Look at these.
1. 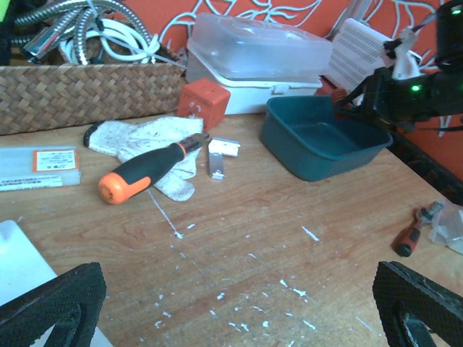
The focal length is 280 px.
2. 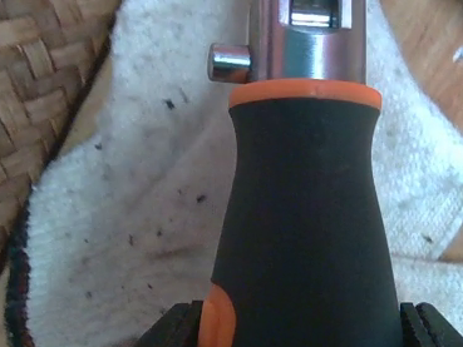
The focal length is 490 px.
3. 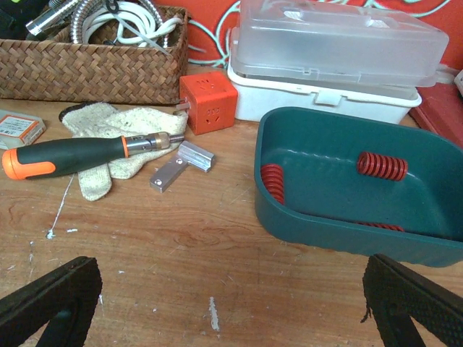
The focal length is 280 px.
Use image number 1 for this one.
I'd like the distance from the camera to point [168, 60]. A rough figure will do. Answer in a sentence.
Point [168, 60] is at a depth of 39 cm.
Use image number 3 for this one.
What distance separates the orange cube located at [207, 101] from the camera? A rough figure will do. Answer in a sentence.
Along the camera's viewing axis, the orange cube located at [207, 101] is 35 cm out.
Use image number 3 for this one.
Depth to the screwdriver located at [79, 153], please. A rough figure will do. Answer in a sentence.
The estimated depth of the screwdriver located at [79, 153] from the camera is 30 cm.
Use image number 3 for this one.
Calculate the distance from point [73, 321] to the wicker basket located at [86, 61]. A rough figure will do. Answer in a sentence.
The real-world distance between point [73, 321] and the wicker basket located at [86, 61] is approximately 35 cm.
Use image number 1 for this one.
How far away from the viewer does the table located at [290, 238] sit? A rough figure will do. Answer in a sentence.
The distance from the camera to the table located at [290, 238] is 35 cm.
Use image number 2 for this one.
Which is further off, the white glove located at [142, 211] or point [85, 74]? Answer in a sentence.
Between the white glove located at [142, 211] and point [85, 74], the more distant from the lens is point [85, 74].
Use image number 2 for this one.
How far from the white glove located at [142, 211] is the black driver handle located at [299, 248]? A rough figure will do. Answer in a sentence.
Measured point to point, the black driver handle located at [299, 248] and the white glove located at [142, 211] are 8 cm apart.
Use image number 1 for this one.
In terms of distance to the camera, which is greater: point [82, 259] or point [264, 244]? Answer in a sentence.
Comparing point [82, 259] with point [264, 244], the object at greater depth is point [264, 244].
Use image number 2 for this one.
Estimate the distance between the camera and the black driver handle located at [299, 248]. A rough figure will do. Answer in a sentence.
The camera sees the black driver handle located at [299, 248] at a depth of 7 cm.
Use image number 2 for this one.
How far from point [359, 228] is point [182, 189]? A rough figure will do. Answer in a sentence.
The vector from point [182, 189] to point [359, 228] has a length of 7 cm.
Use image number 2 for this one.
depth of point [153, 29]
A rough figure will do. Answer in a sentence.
Point [153, 29] appears at a camera distance of 14 cm.
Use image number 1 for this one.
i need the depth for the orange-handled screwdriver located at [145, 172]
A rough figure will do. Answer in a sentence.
The z-distance from the camera to the orange-handled screwdriver located at [145, 172] is 31 cm.
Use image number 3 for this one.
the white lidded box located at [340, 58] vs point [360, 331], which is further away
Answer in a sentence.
Of the white lidded box located at [340, 58] and point [360, 331], the one farther from the camera is the white lidded box located at [340, 58].
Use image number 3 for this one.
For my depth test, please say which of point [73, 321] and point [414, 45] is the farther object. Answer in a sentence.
Between point [73, 321] and point [414, 45], the one lying at greater depth is point [414, 45].
